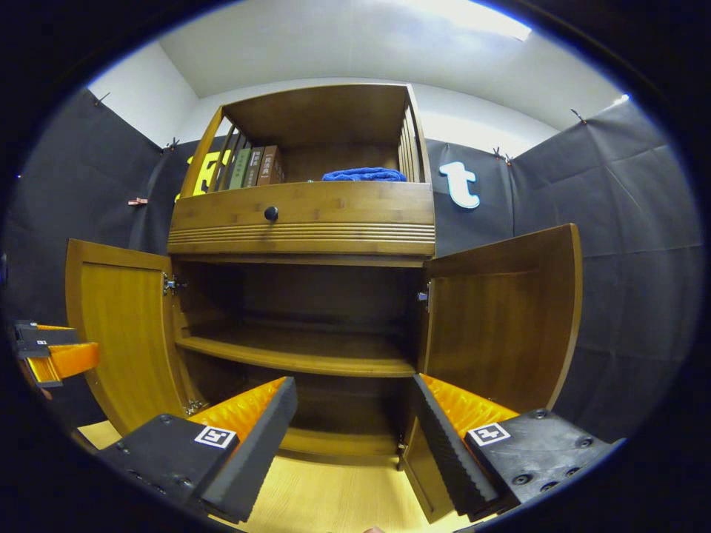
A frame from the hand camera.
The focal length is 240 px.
Tell which is farther away: pixel (420, 263) or pixel (320, 107). Answer: pixel (320, 107)
Tell which is farther away: pixel (402, 187) or pixel (224, 343). Answer: pixel (224, 343)
Along the viewing direction, how far away is pixel (387, 223)? Answer: roughly 38 centimetres
